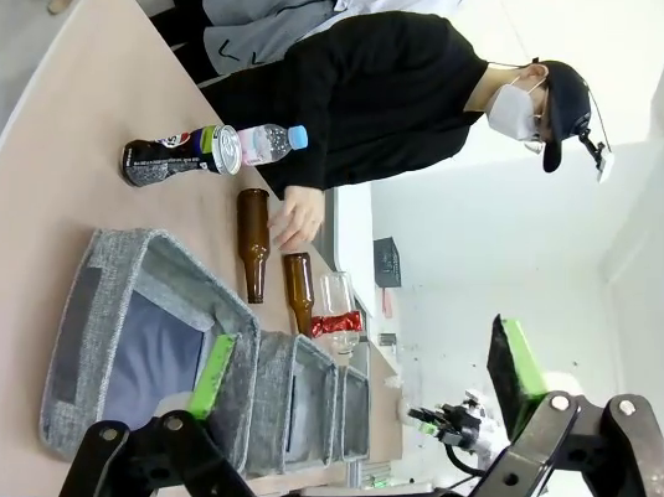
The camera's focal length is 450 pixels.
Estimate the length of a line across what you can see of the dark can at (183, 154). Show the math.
Physical span ≈ 13.7 cm
Edge pixels: (122, 163), (240, 147)
Apparent span = sqrt((240 - 122)^2 + (163 - 147)^2) = 119 px
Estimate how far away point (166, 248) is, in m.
0.45
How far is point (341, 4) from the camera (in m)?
1.19
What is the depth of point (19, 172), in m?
0.36
